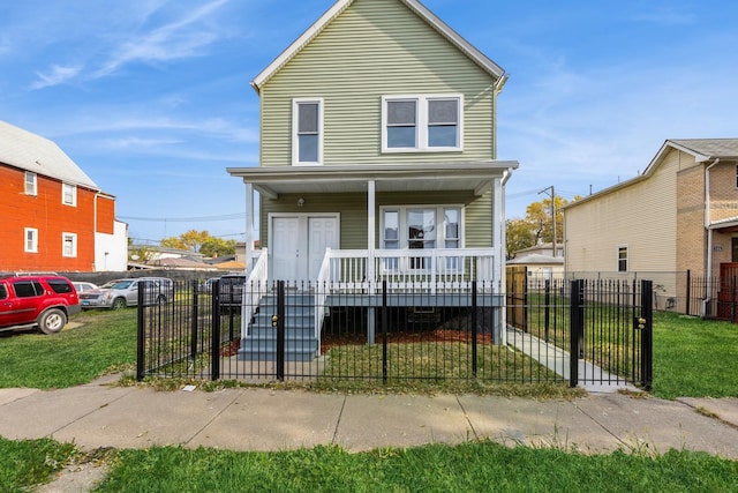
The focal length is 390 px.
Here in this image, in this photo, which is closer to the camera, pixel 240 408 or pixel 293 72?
pixel 240 408

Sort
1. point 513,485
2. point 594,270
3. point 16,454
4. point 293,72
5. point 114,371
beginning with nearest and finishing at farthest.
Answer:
point 513,485
point 16,454
point 114,371
point 293,72
point 594,270

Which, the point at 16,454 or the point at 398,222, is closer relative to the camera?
the point at 16,454

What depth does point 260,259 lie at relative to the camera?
9461mm

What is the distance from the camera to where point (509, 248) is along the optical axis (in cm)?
6419

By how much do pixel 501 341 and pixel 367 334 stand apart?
3.29 m

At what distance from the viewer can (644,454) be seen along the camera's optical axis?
3.91 meters

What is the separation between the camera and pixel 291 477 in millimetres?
3475

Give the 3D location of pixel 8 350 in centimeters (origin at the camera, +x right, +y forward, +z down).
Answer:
(-846, 905, 244)

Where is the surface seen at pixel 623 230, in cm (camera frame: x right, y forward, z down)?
(1319, 2000, -84)

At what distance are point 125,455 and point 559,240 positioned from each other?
199 ft

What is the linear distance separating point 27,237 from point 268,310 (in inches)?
904

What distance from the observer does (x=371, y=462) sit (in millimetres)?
3725

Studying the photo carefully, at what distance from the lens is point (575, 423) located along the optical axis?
4727 millimetres

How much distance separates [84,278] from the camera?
73.2 ft

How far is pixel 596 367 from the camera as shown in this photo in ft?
23.8

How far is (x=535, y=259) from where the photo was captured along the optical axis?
33719 mm

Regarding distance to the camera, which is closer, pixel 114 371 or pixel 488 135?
pixel 114 371

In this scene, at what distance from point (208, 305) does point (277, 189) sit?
15.5 feet

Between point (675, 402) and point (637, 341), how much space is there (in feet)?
14.9

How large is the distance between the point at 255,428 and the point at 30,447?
2.30m

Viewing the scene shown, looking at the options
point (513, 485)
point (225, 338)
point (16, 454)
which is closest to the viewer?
point (513, 485)

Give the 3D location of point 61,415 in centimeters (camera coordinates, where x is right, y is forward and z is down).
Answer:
(-403, 506, 221)
